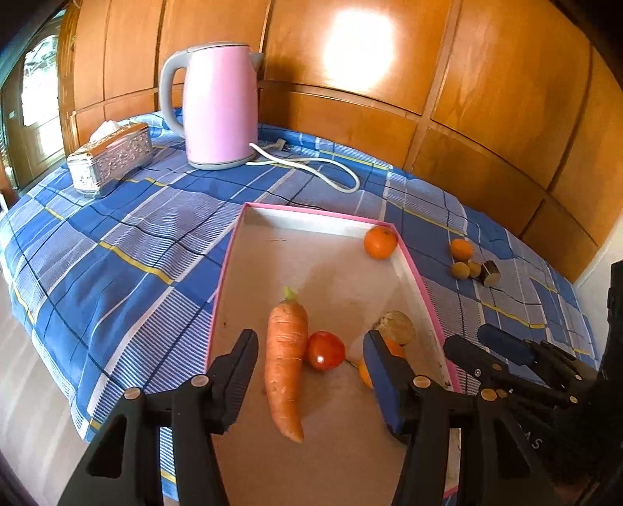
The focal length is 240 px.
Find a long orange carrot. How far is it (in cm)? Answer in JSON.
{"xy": [286, 358], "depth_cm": 15.2}
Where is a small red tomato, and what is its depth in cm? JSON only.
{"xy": [325, 349], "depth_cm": 16.4}
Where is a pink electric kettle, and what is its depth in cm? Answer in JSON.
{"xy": [218, 105], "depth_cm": 30.6}
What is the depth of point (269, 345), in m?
0.161
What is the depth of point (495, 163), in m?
0.384
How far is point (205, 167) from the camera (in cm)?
37.6
